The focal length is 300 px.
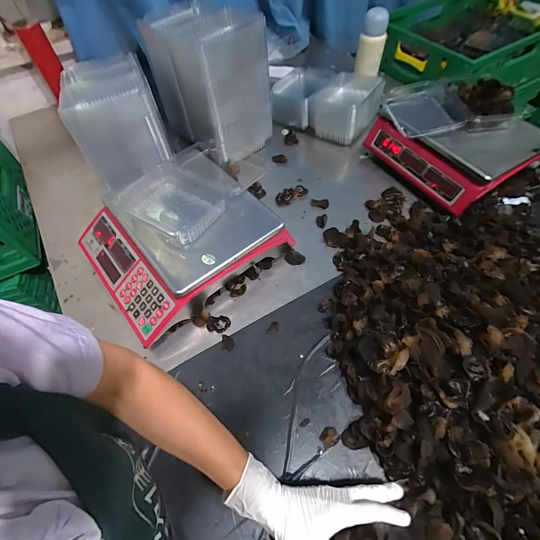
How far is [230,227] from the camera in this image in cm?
53.0

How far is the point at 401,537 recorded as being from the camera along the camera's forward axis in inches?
13.48

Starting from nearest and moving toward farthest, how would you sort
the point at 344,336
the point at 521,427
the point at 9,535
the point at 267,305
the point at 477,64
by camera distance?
the point at 9,535, the point at 521,427, the point at 344,336, the point at 267,305, the point at 477,64

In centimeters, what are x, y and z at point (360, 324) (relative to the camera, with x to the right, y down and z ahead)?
(14.3, 8.7, 47.2)

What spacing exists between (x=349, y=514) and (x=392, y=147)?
0.704 meters

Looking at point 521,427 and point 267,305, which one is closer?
point 521,427

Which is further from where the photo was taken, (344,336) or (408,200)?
(408,200)

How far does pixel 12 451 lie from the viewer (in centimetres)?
18.1

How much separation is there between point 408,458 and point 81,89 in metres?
0.924

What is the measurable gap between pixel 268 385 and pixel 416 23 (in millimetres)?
1330

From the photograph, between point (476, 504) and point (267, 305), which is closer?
point (476, 504)

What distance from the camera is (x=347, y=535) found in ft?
1.094

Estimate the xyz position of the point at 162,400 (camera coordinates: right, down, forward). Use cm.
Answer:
(-11.7, 14.3, 32.4)

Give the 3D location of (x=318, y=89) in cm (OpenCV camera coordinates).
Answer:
(13.0, -48.2, 80.9)

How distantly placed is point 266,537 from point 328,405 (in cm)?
17.9

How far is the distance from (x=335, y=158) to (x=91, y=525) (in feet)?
2.664

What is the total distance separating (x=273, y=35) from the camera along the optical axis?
1.112 metres

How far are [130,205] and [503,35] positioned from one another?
1.411m

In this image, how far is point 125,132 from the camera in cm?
62.3

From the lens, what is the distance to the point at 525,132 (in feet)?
2.093

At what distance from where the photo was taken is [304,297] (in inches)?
22.13

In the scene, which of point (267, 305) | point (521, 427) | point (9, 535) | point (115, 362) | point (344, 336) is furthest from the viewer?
point (267, 305)

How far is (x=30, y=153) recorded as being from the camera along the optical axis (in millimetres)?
873
